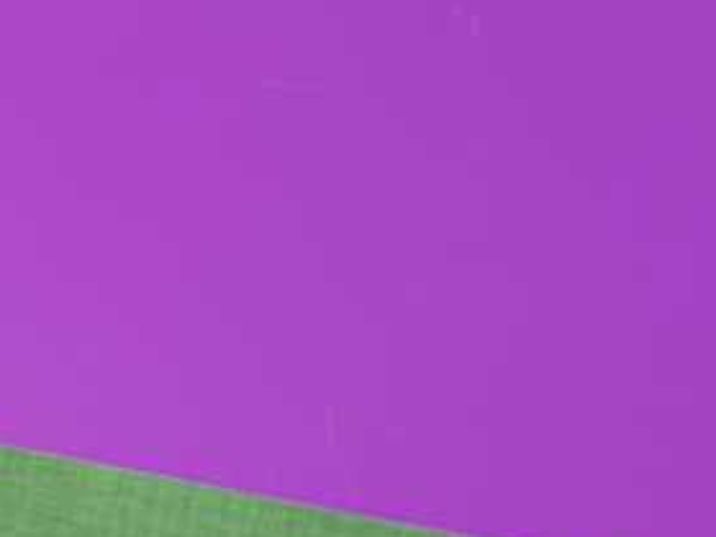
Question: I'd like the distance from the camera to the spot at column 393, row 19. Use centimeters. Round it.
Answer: 37 cm

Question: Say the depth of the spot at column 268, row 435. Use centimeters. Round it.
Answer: 34 cm

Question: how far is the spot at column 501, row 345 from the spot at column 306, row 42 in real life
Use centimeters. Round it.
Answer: 11 cm

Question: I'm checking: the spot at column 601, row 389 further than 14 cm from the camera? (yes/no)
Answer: yes

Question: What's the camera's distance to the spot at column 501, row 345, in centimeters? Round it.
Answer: 33 cm

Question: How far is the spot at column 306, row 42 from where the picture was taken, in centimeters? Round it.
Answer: 37 cm

